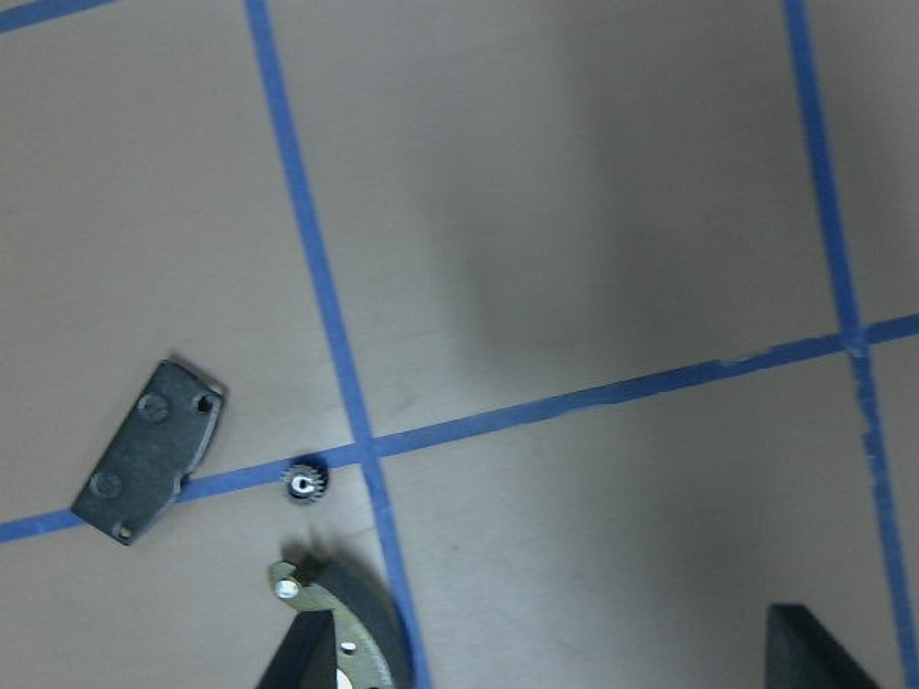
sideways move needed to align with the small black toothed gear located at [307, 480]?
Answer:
10.4 cm left, approximately.
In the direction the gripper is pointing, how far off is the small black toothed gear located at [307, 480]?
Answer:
Close to 18.4 cm.
